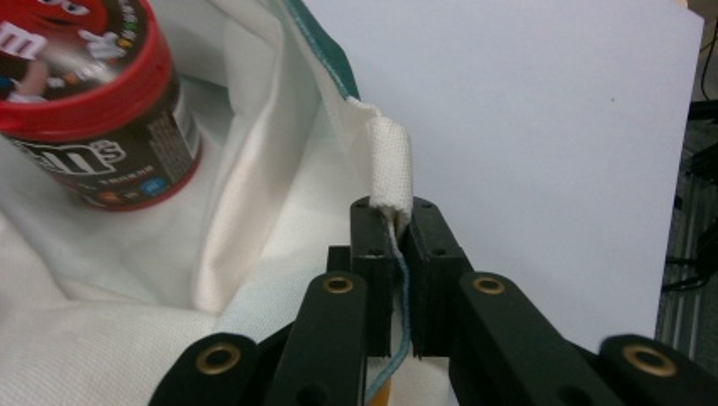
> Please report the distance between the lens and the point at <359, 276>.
3.0 inches
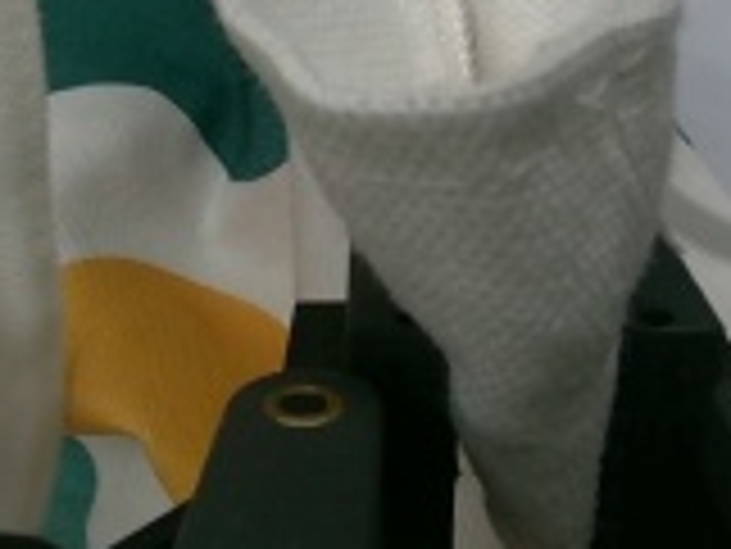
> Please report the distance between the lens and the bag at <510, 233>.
2.8 inches
